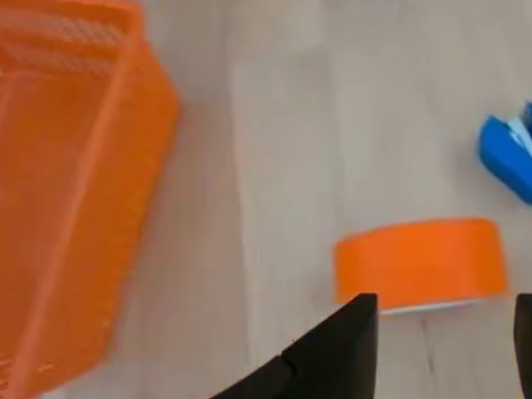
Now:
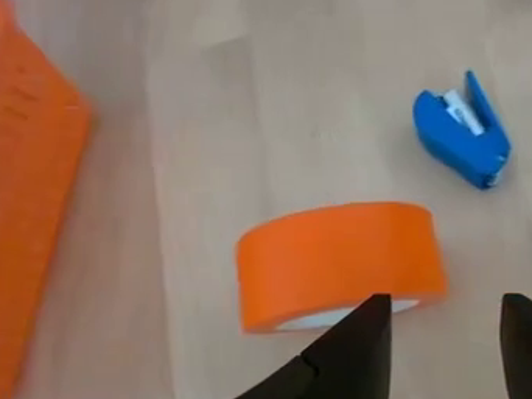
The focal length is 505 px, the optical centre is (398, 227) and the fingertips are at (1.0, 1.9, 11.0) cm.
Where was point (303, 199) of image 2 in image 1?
[371, 202]
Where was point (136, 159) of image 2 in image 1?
[218, 146]
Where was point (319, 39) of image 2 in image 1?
[392, 57]
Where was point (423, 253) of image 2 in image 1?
[492, 262]
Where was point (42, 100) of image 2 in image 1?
[150, 93]
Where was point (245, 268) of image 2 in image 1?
[343, 270]
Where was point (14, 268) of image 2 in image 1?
[116, 243]
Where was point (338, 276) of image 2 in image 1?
[425, 280]
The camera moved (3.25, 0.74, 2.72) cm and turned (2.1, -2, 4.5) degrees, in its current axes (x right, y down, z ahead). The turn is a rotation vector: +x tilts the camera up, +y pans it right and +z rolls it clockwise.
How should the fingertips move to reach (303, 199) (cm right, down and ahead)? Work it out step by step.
Same point in image 1: (371, 202)
Lens distortion: small
Without the rotation = (371, 202) rotated by (-2.1, 2, -4.5) degrees = (388, 222)
Parallax in x = 388 − 303 = 85 px
Pixels from centre = 388 − 398 = -10 px
Depth = (focal length × move right − pixels from centre × move ahead) ÷ parallax = (505 × 3.25 − (-10) × 2.72) ÷ 85 = (1641.25 − (-27.2)) ÷ 85 = 1668.45 ÷ 85 = 19.6 cm
Right of the camera = (x − centre x) × depth ÷ focal length = (303 − 398) × 19.6 ÷ 505 = -3.7 cm
Down from the camera = (y − centre y) × depth ÷ focal length = (199 − 227) × 19.6 ÷ 505 = -1.1 cm
Offset = (right, down, depth) − fingertips = (-3.7, -1.1, 19.6) − (1.0, 1.9, 11.0) = (-4.7, -3.0, 8.6) cm
Between the fingers? no
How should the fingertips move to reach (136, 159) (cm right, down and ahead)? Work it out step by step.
Same point in image 1: (218, 146)
Lens distortion: small
Without the rotation = (218, 146) rotated by (-2.1, 2, -4.5) degrees = (233, 179)
Parallax in x = 233 − 136 = 97 px
Pixels from centre = 233 − 398 = -165 px
Depth = (focal length × move right − pixels from centre × move ahead) ÷ parallax = (505 × 3.25 − (-165) × 2.72) ÷ 97 = (1641.25 − (-448.8)) ÷ 97 = 2090.05 ÷ 97 = 21.5 cm
Right of the camera = (x − centre x) × depth ÷ focal length = (136 − 398) × 21.5 ÷ 505 = -11.2 cm
Down from the camera = (y − centre y) × depth ÷ focal length = (159 − 227) × 21.5 ÷ 505 = -2.9 cm
Offset = (right, down, depth) − fingertips = (-11.2, -2.9, 21.5) − (1.0, 1.9, 11.0) = (-12.2, -4.8, 10.5) cm
Between the fingers? no
